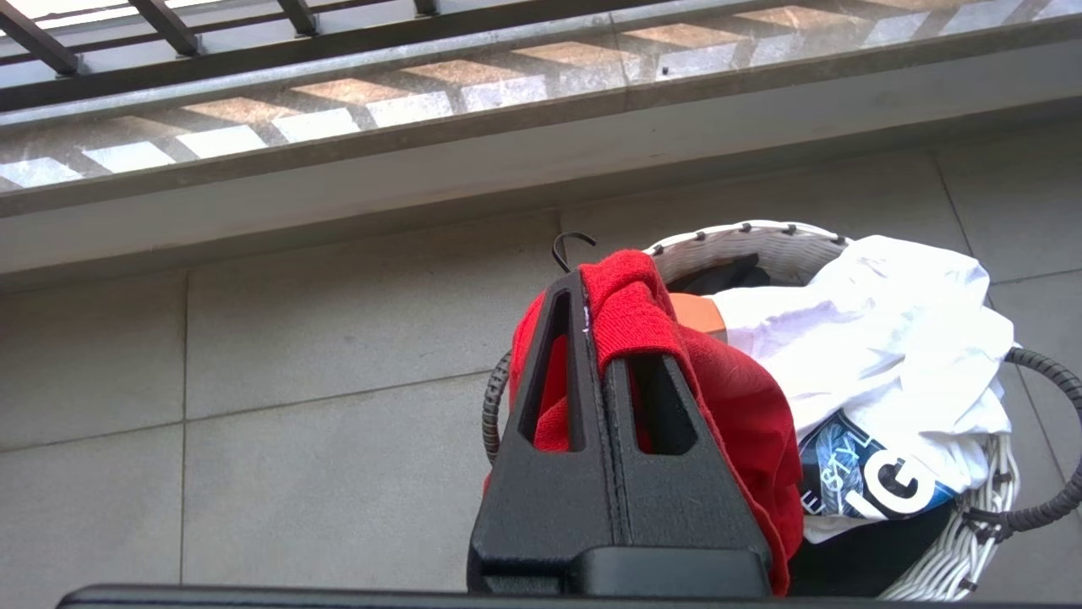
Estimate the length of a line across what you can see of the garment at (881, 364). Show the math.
Actual size ≈ 20.5 cm
Edges: (840, 256), (936, 504)
Size in the image = sqrt((936 - 840)^2 + (504 - 256)^2) = 266 px
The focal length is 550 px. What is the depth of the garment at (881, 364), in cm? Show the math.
Distance = focal length * actual size / size in the image = 550 * 20.5 / 266 = 42.4 cm
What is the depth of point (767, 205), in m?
0.875
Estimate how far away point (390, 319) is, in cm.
86.1
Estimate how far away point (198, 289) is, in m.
0.892
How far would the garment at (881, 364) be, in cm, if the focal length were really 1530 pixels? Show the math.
Distance = focal length * actual size / size in the image = 1530 * 20.5 / 266 = 117.9 cm
